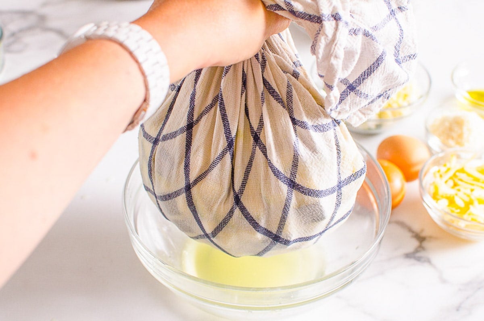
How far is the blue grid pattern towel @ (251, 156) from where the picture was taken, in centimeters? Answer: approximately 61.9 centimeters
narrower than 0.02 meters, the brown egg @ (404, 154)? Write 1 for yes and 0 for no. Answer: 0
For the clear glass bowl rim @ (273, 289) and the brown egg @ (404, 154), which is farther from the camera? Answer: the brown egg
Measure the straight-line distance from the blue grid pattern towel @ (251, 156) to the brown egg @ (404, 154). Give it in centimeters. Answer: approximately 26.4 centimeters
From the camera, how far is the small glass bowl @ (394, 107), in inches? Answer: approximately 34.1 inches
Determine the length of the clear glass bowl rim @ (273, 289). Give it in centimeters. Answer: approximately 20.4 centimeters
